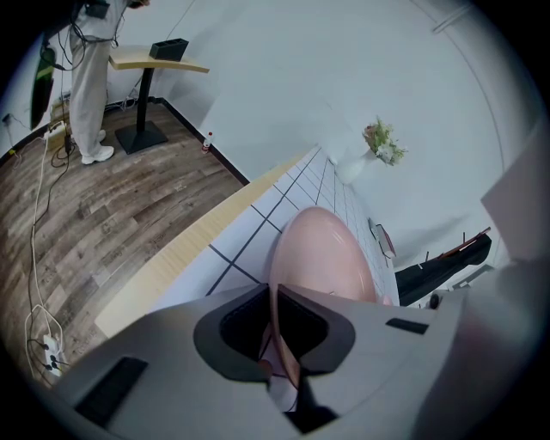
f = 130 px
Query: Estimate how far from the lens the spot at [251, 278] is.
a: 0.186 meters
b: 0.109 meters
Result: b
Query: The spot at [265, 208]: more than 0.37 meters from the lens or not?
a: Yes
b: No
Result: b
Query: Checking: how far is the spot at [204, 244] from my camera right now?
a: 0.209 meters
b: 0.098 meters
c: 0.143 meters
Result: b
